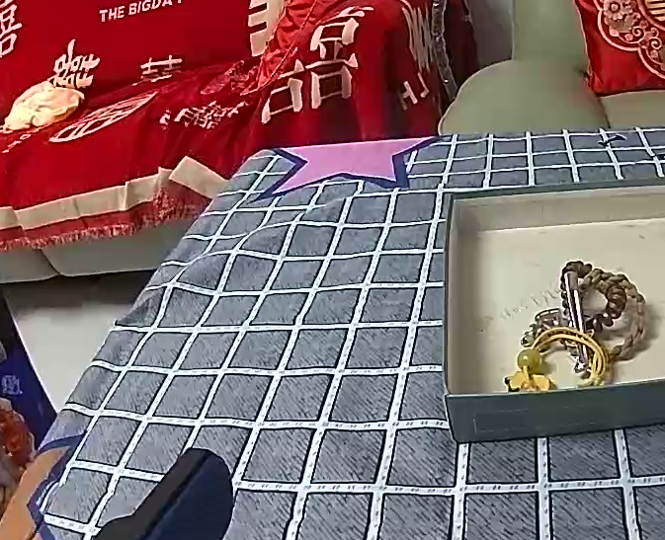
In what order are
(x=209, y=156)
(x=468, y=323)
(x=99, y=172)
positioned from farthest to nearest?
(x=99, y=172) > (x=209, y=156) > (x=468, y=323)

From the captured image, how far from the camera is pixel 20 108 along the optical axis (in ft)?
5.38

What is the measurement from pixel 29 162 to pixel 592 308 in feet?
4.51

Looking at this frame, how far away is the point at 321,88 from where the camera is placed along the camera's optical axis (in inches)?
39.07

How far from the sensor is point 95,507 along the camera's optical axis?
0.31m

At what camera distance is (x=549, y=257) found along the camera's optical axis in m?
0.40

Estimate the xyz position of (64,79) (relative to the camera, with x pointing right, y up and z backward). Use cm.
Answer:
(-86.1, 57.4, -171.1)

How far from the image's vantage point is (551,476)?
0.856 feet

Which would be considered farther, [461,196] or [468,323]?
[461,196]

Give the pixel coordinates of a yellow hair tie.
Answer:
(562, 352)

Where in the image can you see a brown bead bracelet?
[611, 299]

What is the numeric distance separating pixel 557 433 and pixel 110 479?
0.25 meters

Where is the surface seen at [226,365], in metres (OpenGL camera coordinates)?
(-0.070, -0.061, -0.389)

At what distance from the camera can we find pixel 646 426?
26.9cm

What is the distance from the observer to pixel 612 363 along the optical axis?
1.004 ft

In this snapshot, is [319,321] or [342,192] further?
[342,192]

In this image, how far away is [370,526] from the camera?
26.5 centimetres

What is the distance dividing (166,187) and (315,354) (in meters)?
0.87

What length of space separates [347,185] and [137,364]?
26.5 centimetres

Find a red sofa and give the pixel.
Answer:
[161, 66]
